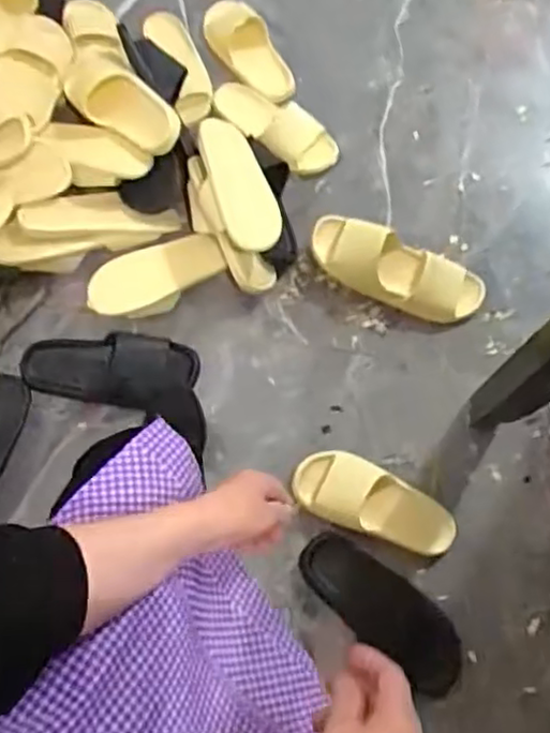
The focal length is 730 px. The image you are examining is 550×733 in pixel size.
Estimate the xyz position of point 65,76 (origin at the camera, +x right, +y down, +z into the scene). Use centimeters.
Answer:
(-37.5, -52.1, 129.0)

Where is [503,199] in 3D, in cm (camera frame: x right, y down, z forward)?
(44.2, -32.3, 136.8)

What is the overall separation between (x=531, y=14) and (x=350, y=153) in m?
0.650

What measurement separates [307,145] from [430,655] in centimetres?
90.9

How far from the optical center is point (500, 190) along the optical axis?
4.524 feet

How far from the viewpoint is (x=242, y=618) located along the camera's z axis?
0.704 metres

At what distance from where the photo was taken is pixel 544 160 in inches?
56.11

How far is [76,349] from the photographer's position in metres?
1.221

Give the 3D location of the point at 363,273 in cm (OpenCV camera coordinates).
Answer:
(15.4, -16.1, 124.4)

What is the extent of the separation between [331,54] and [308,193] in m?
0.333

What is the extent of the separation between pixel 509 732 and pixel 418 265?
0.733 meters

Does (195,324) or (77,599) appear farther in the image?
(195,324)

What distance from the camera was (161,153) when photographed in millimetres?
1244

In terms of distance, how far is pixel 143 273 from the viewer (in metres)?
1.246

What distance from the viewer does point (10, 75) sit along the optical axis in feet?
4.166

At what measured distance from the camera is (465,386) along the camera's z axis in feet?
4.031

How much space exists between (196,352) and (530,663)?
2.339 ft

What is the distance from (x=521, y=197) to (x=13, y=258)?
938 millimetres

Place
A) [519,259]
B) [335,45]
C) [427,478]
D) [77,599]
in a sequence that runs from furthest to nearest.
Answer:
[335,45] → [519,259] → [427,478] → [77,599]

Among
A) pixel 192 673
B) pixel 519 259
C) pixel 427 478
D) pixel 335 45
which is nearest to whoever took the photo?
pixel 192 673

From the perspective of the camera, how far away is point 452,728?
1.049m

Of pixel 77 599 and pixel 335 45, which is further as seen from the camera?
pixel 335 45
